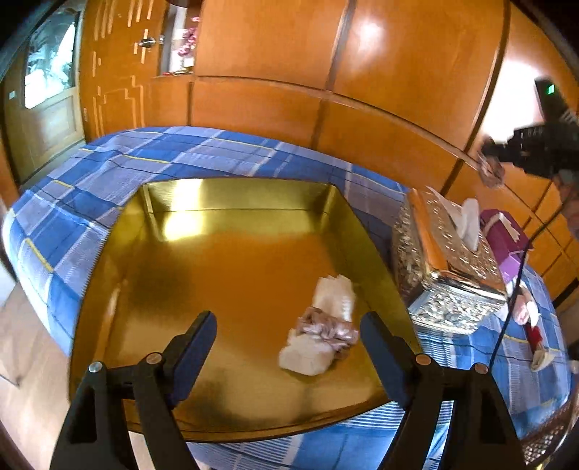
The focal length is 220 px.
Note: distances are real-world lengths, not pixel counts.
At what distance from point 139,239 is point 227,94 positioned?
469 millimetres

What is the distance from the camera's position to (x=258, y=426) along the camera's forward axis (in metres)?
0.134

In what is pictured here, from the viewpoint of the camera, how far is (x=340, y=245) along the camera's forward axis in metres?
0.287

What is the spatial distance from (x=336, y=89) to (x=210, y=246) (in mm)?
452

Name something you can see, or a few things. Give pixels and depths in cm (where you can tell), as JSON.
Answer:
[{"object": "gold tray", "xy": [253, 430]}, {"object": "blue checked cloth", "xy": [109, 174], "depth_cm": 32.8}, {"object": "ornate silver tissue box", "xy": [449, 268], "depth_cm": 15.7}, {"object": "pinkish scrunchie", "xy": [328, 331], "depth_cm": 16.3}, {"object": "purple box", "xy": [503, 235]}]

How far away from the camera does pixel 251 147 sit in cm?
46.3

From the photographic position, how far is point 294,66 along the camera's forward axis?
38.7 centimetres

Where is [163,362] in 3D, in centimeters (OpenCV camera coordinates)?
(-4.7, 4.2, 6.7)

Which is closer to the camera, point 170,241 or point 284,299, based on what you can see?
point 284,299

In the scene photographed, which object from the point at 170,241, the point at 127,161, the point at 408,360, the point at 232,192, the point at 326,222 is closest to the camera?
the point at 408,360

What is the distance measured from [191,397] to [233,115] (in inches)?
24.39

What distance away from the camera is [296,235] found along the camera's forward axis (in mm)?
288

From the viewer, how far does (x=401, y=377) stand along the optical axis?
65 millimetres

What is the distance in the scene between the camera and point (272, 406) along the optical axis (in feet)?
0.485

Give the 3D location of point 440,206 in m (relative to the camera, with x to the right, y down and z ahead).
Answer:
(0.186, -0.056, 0.221)

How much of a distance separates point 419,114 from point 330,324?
20.55 inches

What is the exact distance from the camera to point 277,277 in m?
0.238

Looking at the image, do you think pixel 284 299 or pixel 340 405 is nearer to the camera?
pixel 340 405
